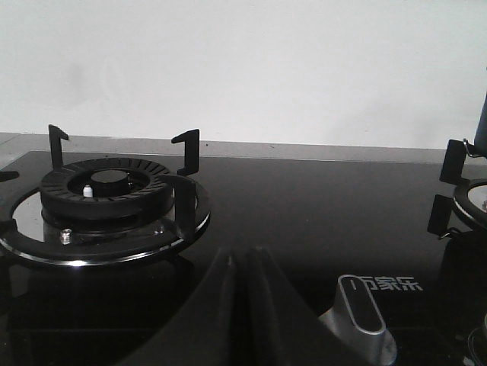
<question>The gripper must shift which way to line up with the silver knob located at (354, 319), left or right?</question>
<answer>From what I can see, right.</answer>
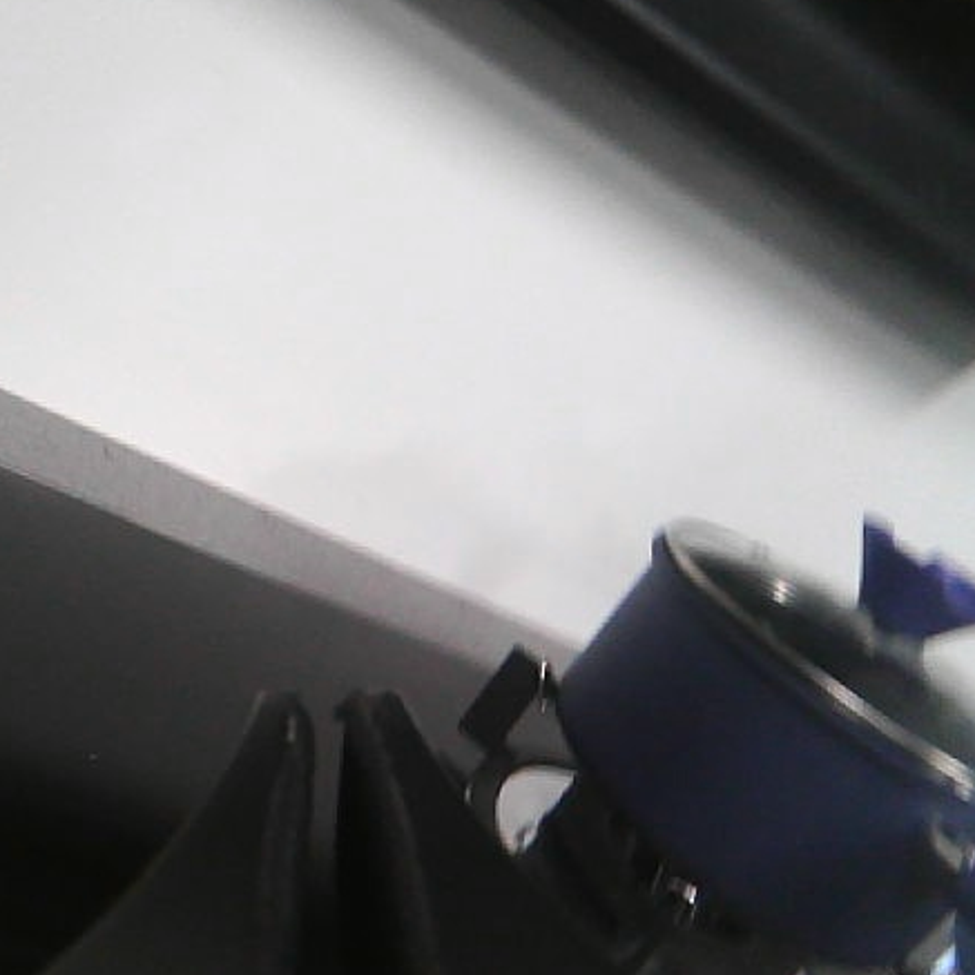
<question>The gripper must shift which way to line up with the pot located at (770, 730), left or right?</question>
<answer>From what I can see, right.</answer>
